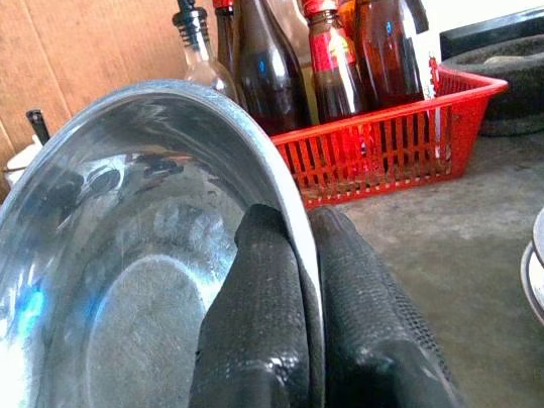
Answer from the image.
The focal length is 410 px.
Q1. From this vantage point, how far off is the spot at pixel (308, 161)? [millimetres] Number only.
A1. 372

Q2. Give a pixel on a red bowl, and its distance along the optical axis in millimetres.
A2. no red bowl visible

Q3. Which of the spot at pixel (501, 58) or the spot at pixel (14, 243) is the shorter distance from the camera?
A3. spot at pixel (14, 243)

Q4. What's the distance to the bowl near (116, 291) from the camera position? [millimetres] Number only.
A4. 162

